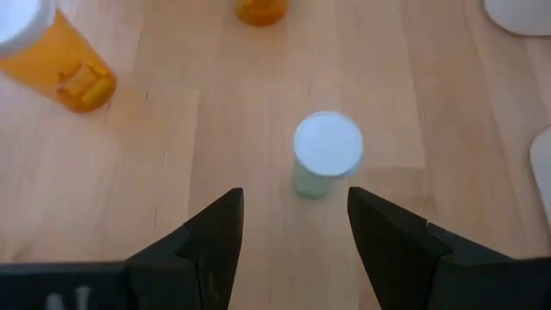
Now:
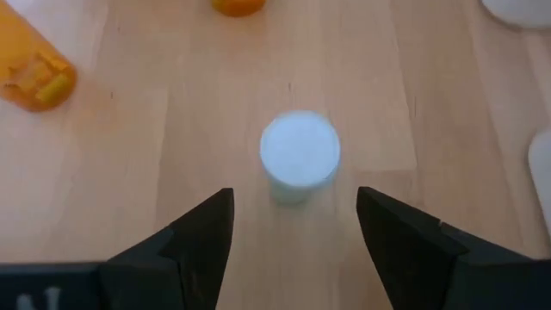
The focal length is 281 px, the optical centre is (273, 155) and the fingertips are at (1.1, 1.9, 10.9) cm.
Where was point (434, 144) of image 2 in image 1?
[441, 142]
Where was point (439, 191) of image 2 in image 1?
[447, 187]
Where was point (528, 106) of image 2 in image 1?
[528, 107]
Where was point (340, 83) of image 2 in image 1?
[355, 86]
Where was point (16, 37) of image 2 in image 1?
[67, 46]
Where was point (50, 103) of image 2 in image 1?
[93, 106]
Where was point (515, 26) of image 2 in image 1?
[516, 34]
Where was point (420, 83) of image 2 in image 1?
[428, 86]
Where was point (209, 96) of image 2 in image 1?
[236, 99]
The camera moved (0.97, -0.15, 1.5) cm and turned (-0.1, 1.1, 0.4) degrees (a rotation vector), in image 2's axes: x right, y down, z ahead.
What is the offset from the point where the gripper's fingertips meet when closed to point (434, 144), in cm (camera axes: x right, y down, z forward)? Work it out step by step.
Same point in image 1: (441, 142)
Lens distortion: small
Corrected for the turn = (441, 142) rotated by (0.1, -1.1, -0.4) degrees = (434, 141)
Disparity in y = 141 - 144 = -3 px, too small to triangulate
Estimated depth: about 15.3 cm
Right of the camera = (x - centre x) * depth / focal length = (434 - 273) * 15.3 / 281 = 8.8 cm
Down from the camera = (y - centre y) * depth / focal length = (144 - 155) * 15.3 / 281 = -0.6 cm
From the fingertips = (right, down, depth) - fingertips = (8.8, -0.6, 15.3) - (1.1, 1.9, 10.9) = (7.7, -2.5, 4.4) cm
Between the fingers? no
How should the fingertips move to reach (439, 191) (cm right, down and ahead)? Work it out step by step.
Same point in image 1: (447, 187)
Lens distortion: small
Corrected for the turn = (447, 187) rotated by (0.1, -1.1, -0.4) degrees = (440, 185)
Disparity in y = 185 - 191 = -6 px, too small to triangulate
Estimated depth: about 14.5 cm
Right of the camera = (x - centre x) * depth / focal length = (439 - 273) * 14.5 / 281 = 8.6 cm
Down from the camera = (y - centre y) * depth / focal length = (191 - 155) * 14.5 / 281 = 1.9 cm
From the fingertips = (right, down, depth) - fingertips = (8.6, 1.9, 14.5) - (1.1, 1.9, 10.9) = (7.5, 0.0, 3.6) cm
Between the fingers? no
